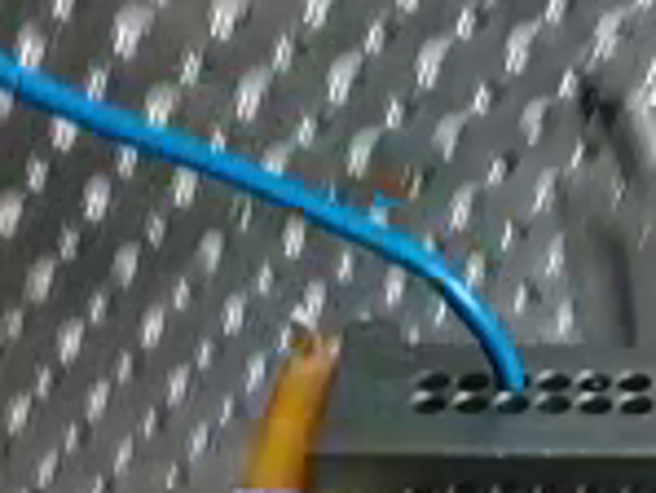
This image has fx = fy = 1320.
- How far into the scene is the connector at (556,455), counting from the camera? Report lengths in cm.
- 12 cm
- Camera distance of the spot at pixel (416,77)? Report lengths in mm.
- 291 mm
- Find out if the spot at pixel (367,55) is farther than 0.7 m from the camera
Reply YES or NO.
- NO
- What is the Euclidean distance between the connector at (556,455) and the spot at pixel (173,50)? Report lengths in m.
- 0.19 m
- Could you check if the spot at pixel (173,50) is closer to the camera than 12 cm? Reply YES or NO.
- NO
